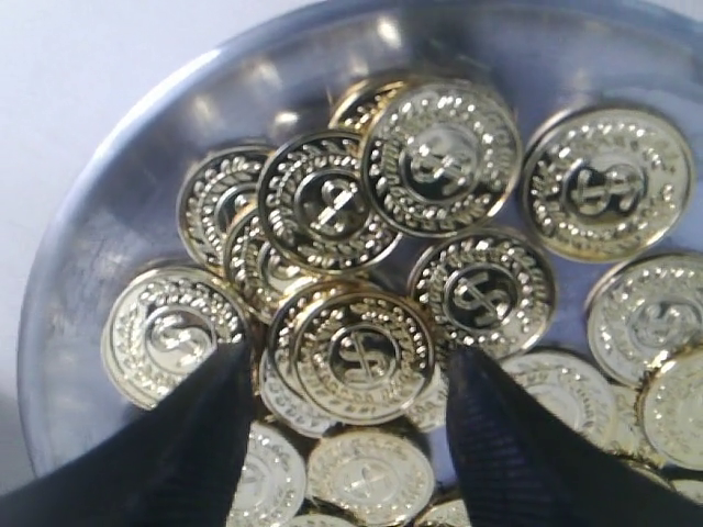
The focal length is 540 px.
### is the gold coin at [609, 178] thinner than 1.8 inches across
Yes.

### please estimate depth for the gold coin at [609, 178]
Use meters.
~0.110 meters.

